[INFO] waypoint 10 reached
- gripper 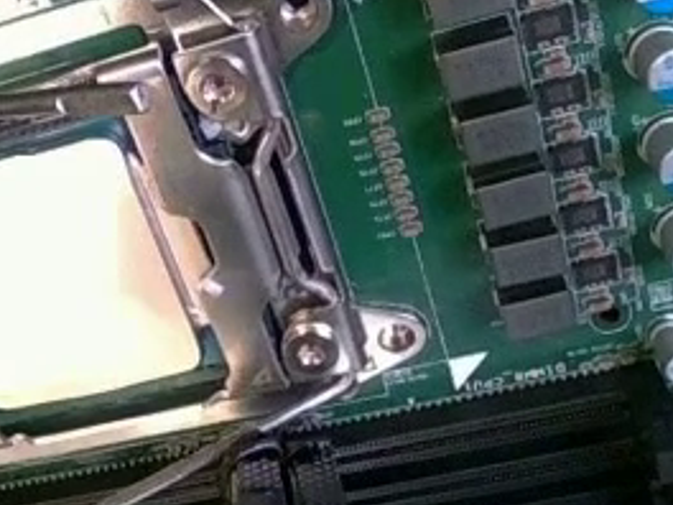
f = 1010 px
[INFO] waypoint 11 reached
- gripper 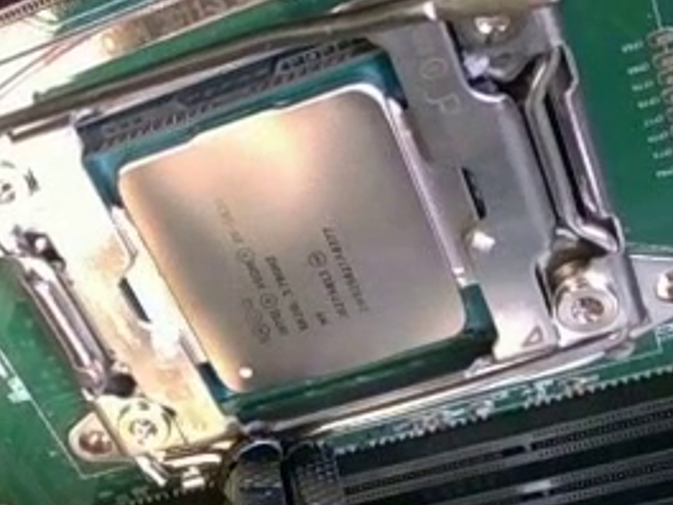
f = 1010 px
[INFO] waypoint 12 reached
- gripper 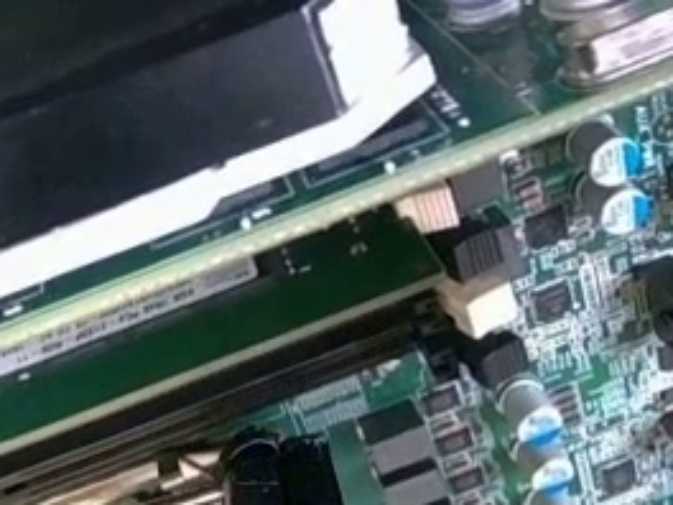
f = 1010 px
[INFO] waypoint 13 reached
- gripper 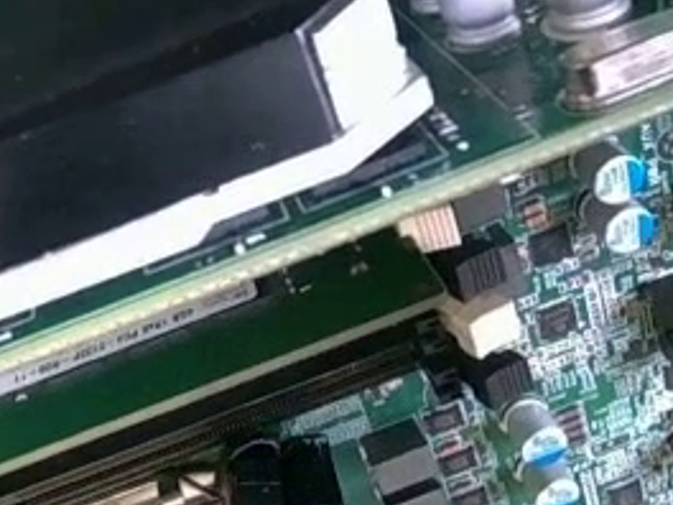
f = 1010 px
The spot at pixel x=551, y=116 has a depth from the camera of 6.8 centimetres.
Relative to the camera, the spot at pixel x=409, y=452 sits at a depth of 16.9 centimetres.
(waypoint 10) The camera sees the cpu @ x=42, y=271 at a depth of 14.5 centimetres.
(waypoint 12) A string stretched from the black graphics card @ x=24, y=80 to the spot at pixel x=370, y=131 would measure 2.3 centimetres.
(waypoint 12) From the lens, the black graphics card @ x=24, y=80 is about 6.2 centimetres away.
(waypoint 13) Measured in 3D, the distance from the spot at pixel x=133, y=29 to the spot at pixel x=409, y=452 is 11.6 centimetres.
